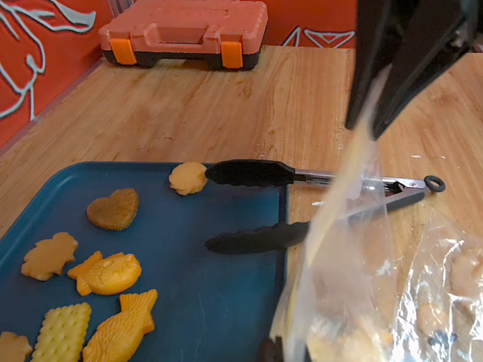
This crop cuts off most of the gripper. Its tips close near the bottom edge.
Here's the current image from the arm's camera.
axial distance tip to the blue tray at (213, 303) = 13 centimeters.
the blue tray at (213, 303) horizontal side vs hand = Left.
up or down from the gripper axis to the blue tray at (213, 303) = Down.
